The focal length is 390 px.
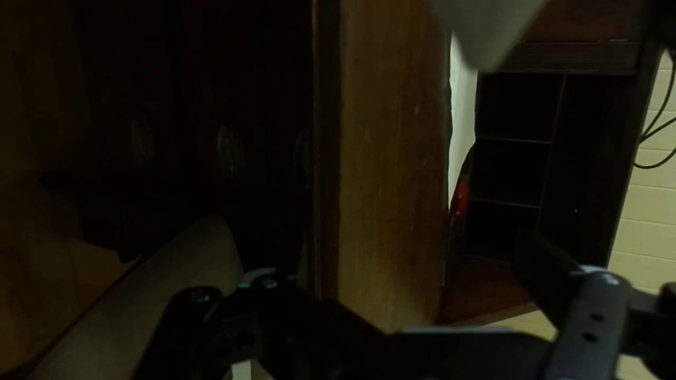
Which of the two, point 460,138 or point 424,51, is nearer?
point 424,51

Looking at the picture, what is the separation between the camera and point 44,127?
30.56 inches

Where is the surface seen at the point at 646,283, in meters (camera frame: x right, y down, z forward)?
(0.738, 0.219, 0.936)

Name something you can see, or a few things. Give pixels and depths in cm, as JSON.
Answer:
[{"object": "panel", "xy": [390, 158], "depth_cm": 27.0}]

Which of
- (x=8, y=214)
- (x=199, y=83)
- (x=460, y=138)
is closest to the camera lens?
(x=460, y=138)

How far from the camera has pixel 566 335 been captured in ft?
0.28

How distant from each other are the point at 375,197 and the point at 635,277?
3.277ft

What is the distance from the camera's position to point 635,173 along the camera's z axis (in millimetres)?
887

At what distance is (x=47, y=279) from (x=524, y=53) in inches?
40.63

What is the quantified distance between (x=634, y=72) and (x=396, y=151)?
0.52m

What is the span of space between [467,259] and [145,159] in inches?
24.87

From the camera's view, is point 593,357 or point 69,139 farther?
point 69,139

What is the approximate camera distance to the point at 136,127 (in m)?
0.69

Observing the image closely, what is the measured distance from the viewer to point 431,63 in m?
0.33

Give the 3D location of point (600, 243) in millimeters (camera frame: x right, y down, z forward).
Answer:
(433, 85, 647)

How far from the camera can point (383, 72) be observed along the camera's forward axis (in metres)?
0.23

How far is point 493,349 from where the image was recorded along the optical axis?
90mm

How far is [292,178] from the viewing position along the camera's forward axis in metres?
0.59
